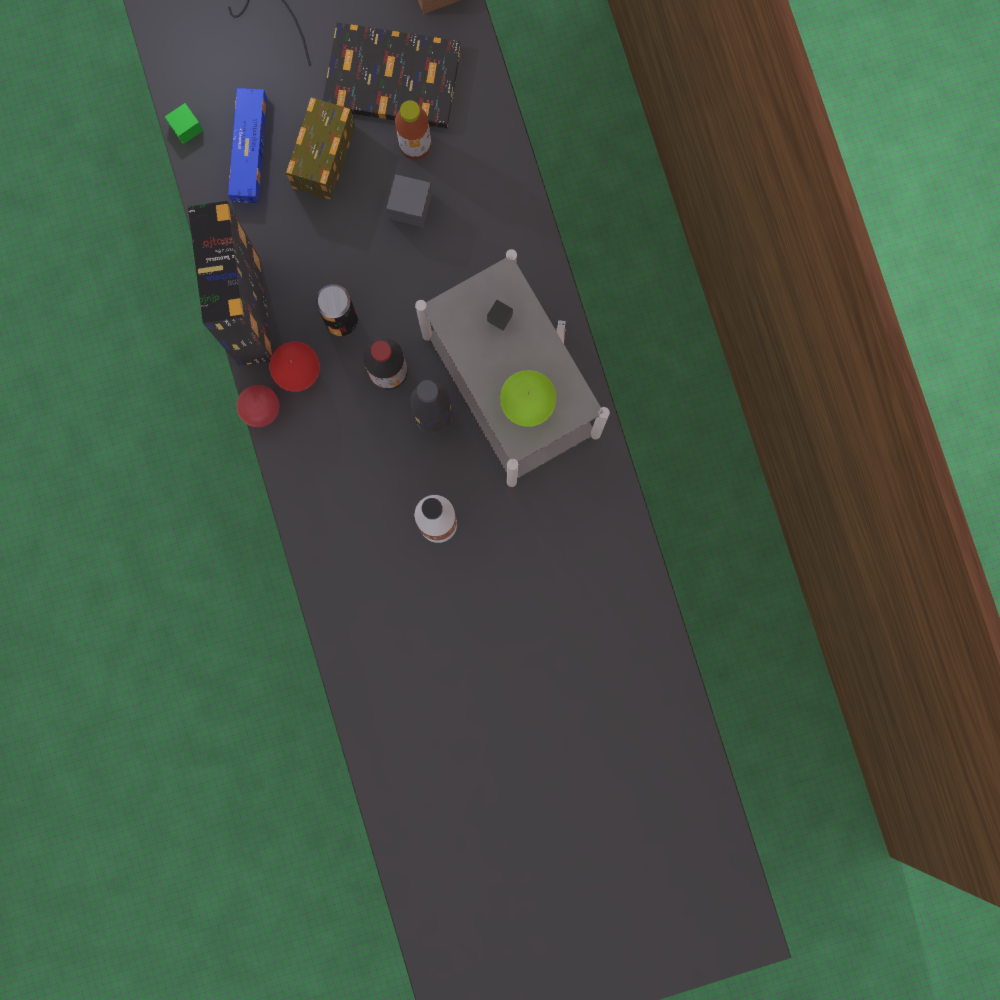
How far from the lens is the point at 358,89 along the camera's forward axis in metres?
2.542

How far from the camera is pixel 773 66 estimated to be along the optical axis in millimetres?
2207

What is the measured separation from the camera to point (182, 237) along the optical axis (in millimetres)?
3179

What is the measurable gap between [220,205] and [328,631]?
2.236ft

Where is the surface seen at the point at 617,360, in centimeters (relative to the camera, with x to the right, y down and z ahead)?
(23.6, -28.1, 314.9)

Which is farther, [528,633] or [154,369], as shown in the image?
[154,369]

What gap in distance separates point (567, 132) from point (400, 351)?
1.002 metres

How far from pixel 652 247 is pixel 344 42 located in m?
0.872

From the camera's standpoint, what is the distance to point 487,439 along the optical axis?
249.7 centimetres

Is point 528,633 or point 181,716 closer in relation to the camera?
point 528,633

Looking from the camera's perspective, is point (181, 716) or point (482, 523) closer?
point (482, 523)

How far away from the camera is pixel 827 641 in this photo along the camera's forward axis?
300.4 cm

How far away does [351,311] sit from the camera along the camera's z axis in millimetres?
2425

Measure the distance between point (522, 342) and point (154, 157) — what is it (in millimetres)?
1247

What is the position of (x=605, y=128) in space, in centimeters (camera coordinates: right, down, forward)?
(21.6, -76.0, 320.4)

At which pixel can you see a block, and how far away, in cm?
(499, 315), 226.9 cm

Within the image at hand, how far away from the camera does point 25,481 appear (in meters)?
3.123

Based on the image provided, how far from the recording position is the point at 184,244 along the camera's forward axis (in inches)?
125.09
